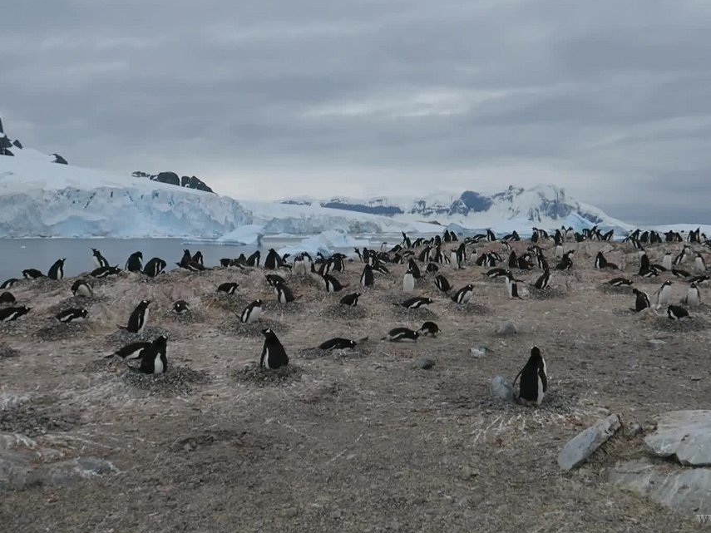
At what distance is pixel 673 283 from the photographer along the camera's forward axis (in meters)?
16.5

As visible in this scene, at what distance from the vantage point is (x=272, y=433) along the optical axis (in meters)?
6.24

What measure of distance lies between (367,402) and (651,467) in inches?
137

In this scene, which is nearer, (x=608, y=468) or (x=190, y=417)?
(x=608, y=468)

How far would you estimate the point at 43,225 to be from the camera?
57.2m

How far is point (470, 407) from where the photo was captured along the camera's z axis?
6.57 meters

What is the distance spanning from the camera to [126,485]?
16.2 feet

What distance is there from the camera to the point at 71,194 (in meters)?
56.8

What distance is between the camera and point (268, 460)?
18.1 ft

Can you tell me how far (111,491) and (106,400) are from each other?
255 cm

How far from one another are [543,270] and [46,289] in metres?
12.9

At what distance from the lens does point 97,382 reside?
773 centimetres

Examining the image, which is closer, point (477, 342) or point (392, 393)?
point (392, 393)

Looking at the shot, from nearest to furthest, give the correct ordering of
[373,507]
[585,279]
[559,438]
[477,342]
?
[373,507] < [559,438] < [477,342] < [585,279]

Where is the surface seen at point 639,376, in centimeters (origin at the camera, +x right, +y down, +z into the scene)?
(379, 146, 801)

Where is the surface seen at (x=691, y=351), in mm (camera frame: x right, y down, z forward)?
(5335, 1347, 9498)

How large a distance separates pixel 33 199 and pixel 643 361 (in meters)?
57.2

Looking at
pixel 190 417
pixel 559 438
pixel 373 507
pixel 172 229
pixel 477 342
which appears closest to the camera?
pixel 373 507

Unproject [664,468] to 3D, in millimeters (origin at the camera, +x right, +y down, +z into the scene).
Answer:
(2231, 1457, 4324)

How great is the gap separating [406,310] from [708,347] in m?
5.65

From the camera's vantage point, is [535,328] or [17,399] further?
[535,328]

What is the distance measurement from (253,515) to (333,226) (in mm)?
64425

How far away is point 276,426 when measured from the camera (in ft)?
21.1
